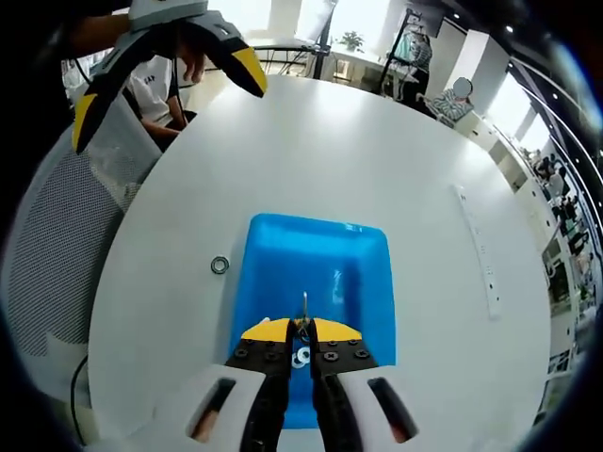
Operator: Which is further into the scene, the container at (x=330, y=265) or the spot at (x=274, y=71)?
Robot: The spot at (x=274, y=71).
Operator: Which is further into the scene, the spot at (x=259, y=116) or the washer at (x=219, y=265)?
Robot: The spot at (x=259, y=116).
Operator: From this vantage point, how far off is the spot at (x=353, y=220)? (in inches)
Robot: Approximately 9.7 inches.
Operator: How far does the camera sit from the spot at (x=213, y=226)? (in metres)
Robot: Approximately 0.211 metres.
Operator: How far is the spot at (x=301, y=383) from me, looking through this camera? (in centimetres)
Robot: Approximately 14.0 centimetres.
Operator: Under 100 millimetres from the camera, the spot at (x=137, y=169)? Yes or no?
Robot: No.
